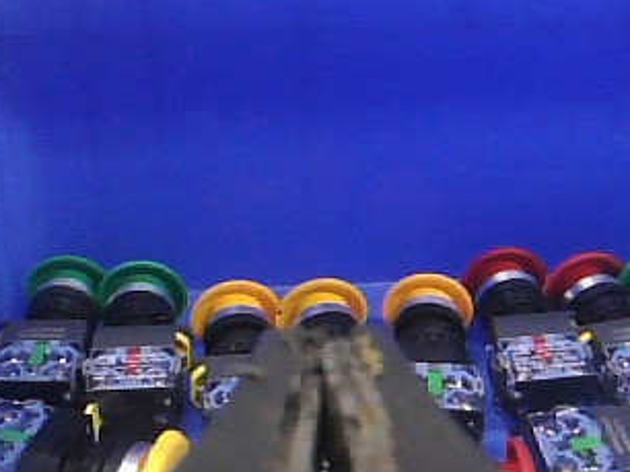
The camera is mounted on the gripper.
larger camera distance the spot at (122, 287) or the spot at (474, 470) = the spot at (122, 287)
the spot at (130, 402) distance from lens = 37.8 centimetres
depth reading for the spot at (73, 213) = 45.0 centimetres
the spot at (309, 466) to the spot at (122, 287) straight line = 34.0 centimetres
